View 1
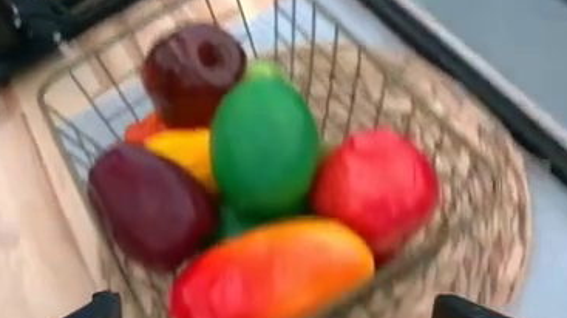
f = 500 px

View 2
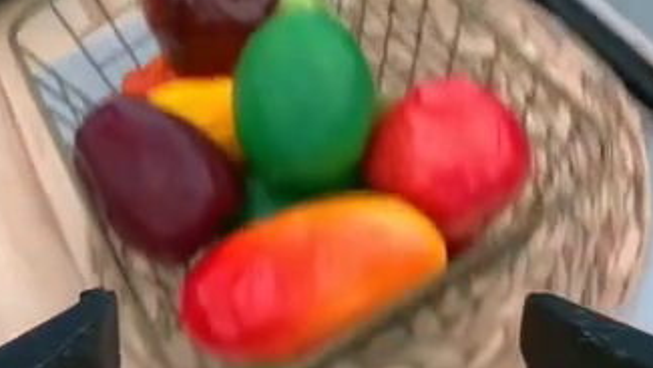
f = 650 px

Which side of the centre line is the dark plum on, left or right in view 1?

left

